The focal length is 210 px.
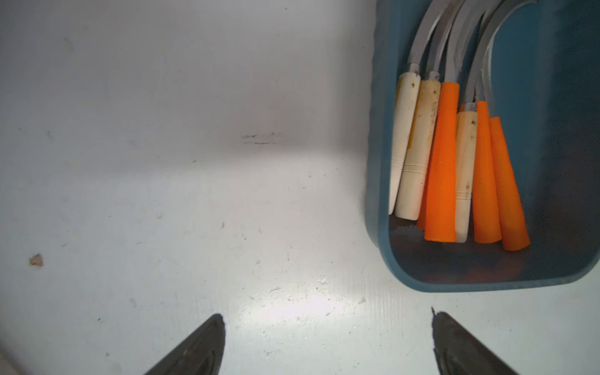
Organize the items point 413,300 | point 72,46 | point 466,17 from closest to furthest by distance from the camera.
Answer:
point 72,46
point 466,17
point 413,300

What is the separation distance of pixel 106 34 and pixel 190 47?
6.2cm

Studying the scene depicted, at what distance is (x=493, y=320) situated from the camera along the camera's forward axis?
10.98 inches

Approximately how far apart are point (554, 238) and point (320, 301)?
0.266 meters

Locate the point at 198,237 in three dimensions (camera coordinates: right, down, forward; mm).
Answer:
(-102, 40, 196)

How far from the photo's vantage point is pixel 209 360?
0.261 ft

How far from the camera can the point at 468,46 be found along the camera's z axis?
21.5 cm

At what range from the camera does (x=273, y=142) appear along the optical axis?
7.94 inches

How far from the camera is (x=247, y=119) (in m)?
0.195

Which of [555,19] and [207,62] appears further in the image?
[555,19]

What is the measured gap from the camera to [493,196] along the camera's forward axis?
230 millimetres

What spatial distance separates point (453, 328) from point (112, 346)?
0.893 ft

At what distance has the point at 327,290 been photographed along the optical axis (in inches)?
9.11

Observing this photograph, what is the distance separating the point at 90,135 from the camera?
0.171 m

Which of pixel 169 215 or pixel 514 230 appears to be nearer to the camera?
pixel 169 215

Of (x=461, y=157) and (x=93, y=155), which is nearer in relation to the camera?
(x=93, y=155)

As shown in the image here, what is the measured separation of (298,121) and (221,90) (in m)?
0.074

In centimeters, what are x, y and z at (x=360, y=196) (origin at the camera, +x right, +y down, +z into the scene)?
(5.7, 0.5, 22.5)

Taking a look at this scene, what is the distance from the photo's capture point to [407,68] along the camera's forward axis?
0.202 m

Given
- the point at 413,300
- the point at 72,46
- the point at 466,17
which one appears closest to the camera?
the point at 72,46

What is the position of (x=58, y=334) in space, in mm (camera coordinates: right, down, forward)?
(-215, 115, 181)

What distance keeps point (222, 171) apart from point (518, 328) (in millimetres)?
428

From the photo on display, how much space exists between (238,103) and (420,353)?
344 millimetres
